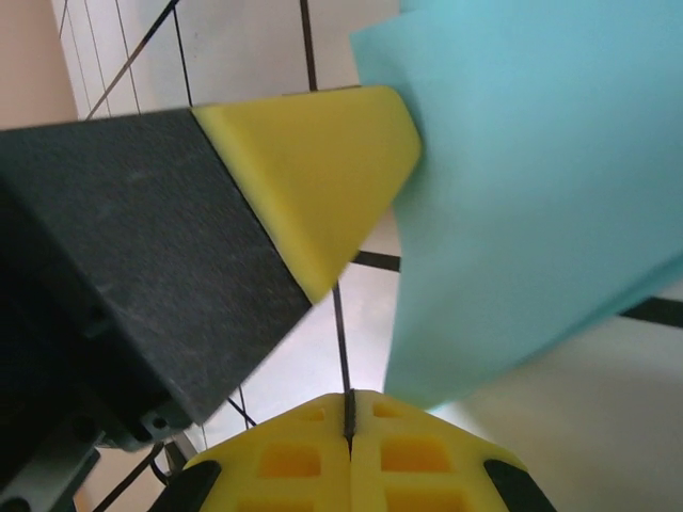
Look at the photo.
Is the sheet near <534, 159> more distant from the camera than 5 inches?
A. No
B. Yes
A.

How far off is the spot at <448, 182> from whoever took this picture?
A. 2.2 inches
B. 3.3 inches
B.

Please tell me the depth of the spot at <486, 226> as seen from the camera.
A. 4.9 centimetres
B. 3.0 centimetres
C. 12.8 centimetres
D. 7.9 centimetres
D.

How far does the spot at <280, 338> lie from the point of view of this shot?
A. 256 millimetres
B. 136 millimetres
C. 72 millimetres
C.

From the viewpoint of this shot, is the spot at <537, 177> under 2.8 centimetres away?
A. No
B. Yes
A.

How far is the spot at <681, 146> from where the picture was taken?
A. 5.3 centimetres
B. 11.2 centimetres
A.

